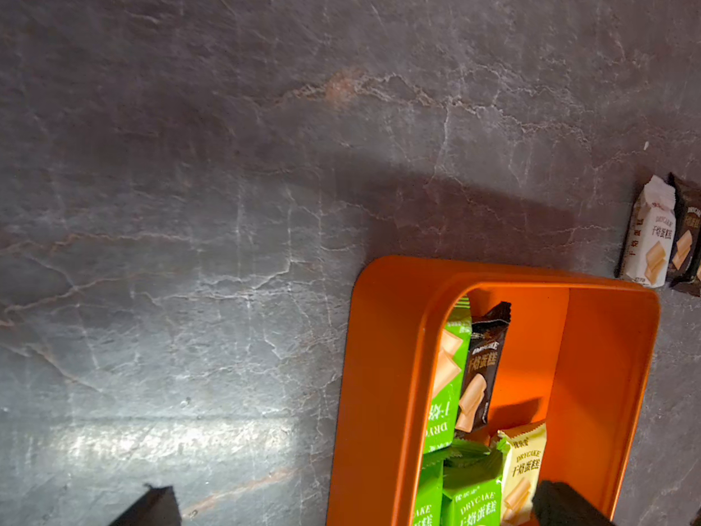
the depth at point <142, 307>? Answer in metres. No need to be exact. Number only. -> 0.14
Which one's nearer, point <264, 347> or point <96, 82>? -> point <96, 82>
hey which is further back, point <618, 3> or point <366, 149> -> point <618, 3>
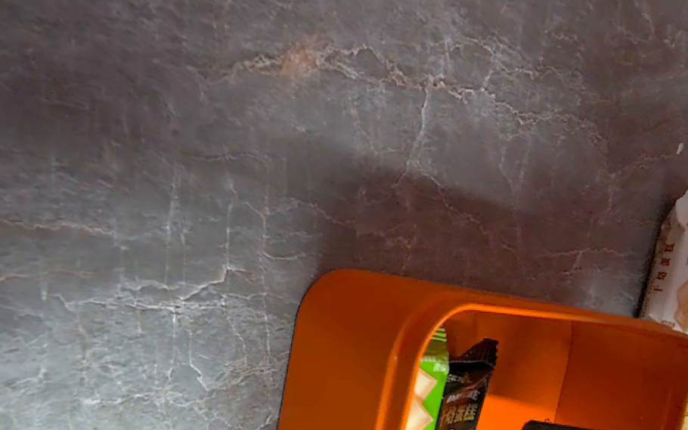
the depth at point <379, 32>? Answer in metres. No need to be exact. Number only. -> 0.21
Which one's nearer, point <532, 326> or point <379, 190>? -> point <379, 190>
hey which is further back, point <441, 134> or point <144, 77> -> point <441, 134>
